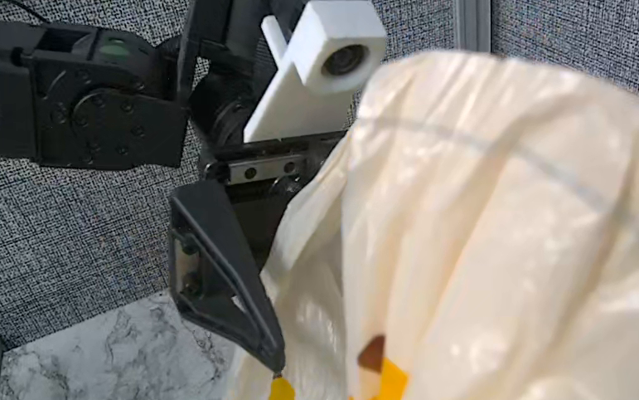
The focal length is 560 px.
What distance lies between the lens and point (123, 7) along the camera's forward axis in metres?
0.681

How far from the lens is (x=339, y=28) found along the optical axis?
0.206 metres

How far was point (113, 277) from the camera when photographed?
0.807 metres

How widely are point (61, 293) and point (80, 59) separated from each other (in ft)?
1.890

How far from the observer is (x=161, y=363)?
2.203 ft

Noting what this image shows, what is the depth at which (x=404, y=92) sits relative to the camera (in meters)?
0.083

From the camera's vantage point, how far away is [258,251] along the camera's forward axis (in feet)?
0.879

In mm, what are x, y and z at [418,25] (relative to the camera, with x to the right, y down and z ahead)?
(149, -237, 805)

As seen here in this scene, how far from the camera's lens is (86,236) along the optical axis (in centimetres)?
77.3

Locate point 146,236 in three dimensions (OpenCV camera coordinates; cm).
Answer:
(-23.0, 4.7, 80.0)

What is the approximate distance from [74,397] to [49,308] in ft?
0.587

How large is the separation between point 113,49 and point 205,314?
0.143 meters

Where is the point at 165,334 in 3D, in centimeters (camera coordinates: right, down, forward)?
(-18.3, 15.3, 70.9)

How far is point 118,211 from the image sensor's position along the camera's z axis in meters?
0.772

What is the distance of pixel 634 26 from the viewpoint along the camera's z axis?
0.567 meters
